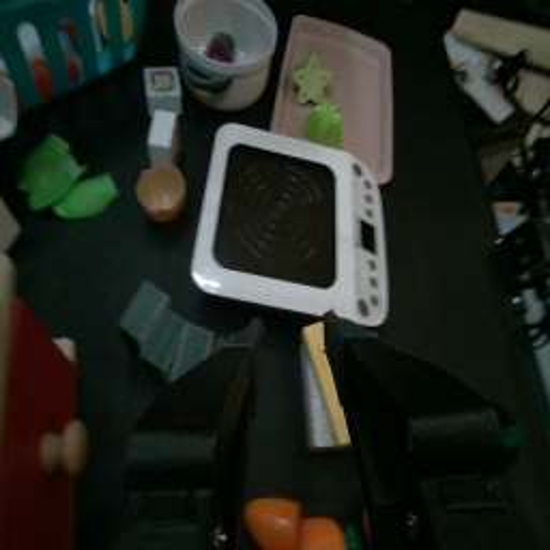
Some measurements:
Q: camera to the point at 39,263 distance pls
I need it in metres.
A: 0.341 metres
Q: Distance of the point at 488,368 from camera < 0.3 metres? Write 1 for yes and 0 for no.
A: 0
Q: the point at 123,155 or the point at 99,495 nearer to camera
A: the point at 99,495
Q: Checking: how far is the point at 172,239 from my camera right now? I need it in metres.
A: 0.381 metres
Q: how about the point at 99,273, is it farther than 0.2 metres from the camera
Write 1 for yes and 0 for no.
A: 1
Q: Less than 0.2 metres between the lens and the point at 50,157? Write 1 for yes and 0 for no.
A: 0
Q: How far is the point at 123,155 located from the point at 39,263? I need it in metres.
A: 0.135 metres
Q: The point at 172,239 is how far from the point at 99,495? I need it in metres.
A: 0.200 metres
